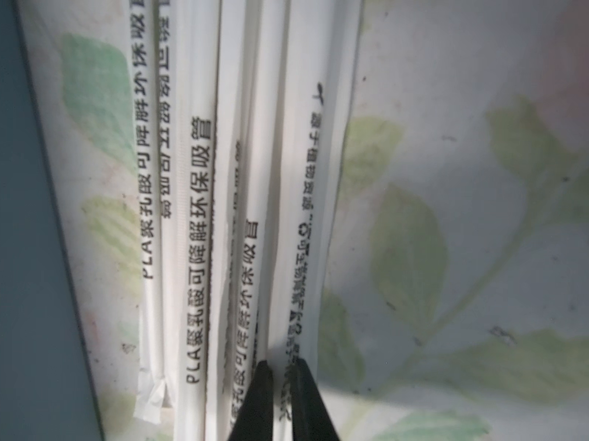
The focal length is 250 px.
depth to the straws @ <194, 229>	82 mm
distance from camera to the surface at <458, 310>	93 mm
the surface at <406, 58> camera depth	79 mm
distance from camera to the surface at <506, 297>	91 mm
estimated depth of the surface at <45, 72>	84 mm
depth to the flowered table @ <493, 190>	85 mm
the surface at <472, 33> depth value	78 mm
